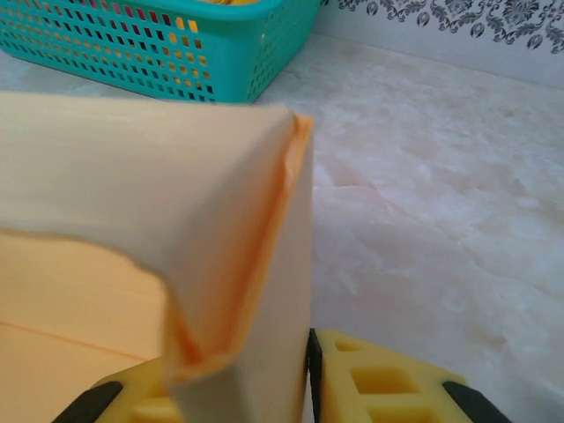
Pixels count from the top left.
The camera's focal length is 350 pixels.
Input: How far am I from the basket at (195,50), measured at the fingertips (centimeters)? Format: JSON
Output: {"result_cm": 23.2}
